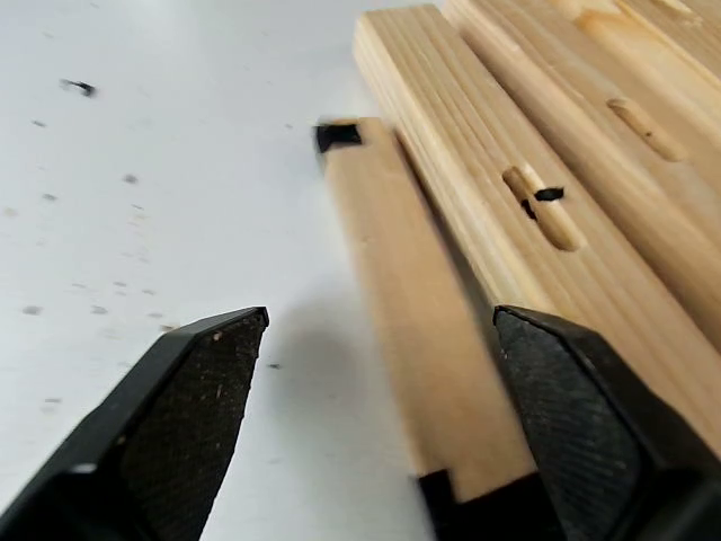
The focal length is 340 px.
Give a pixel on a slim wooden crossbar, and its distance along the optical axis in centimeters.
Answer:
(411, 327), 9.7 centimeters

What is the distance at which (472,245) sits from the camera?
10.9 cm

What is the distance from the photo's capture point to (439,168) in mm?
115

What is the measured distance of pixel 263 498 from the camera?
0.262 feet

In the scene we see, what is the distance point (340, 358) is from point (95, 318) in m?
0.07

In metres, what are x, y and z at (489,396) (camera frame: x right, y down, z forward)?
(0.030, 0.027, 0.088)

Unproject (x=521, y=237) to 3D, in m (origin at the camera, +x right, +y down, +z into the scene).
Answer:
(0.042, -0.016, 0.098)

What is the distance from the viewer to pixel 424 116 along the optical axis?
0.388ft

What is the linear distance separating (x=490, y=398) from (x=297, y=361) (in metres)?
0.05

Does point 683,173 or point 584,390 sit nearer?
point 584,390

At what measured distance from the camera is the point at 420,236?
4.37 inches

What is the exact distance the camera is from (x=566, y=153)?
0.12 m

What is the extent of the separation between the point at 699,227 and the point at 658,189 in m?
0.01

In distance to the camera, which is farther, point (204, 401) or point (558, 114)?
point (558, 114)

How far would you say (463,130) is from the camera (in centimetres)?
11.6

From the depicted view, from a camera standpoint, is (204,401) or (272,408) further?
(272,408)

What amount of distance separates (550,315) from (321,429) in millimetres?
64

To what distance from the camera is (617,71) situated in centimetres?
13.3
